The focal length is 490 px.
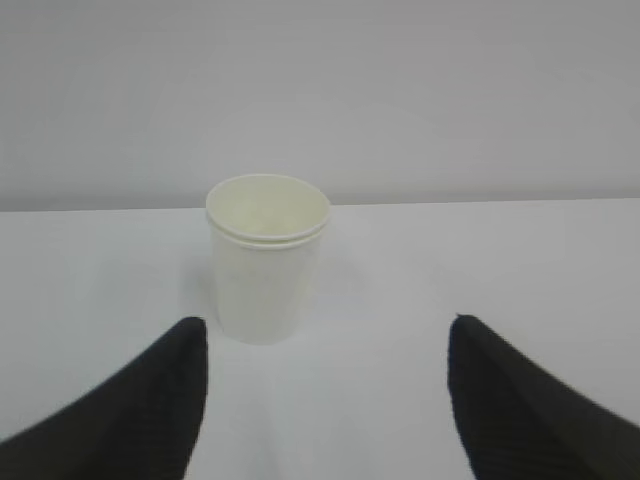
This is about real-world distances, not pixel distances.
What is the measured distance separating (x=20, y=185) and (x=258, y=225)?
0.25 m

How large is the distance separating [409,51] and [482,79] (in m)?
0.08

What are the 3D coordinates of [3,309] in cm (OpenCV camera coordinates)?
(-19.2, 5.2, 30.1)

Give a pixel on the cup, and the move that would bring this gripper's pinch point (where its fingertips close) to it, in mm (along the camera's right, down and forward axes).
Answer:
(267, 259), offset (-30, -13, 136)

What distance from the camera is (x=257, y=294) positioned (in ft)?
0.89

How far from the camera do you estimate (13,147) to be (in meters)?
0.40

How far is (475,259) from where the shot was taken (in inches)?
16.15

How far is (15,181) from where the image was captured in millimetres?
420

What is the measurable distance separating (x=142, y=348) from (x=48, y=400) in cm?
5.3

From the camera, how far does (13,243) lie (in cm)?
35.7

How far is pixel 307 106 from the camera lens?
0.43 metres

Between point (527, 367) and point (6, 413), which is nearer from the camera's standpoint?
point (527, 367)

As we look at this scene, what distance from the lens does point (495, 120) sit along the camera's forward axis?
477 millimetres

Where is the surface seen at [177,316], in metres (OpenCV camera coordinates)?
(-0.091, 0.059, 0.314)

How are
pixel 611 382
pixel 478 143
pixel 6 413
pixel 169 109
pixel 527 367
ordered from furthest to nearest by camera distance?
pixel 478 143, pixel 169 109, pixel 611 382, pixel 6 413, pixel 527 367

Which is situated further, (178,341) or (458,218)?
(458,218)

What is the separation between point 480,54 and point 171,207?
0.31 metres

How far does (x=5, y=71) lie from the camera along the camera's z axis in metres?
0.37
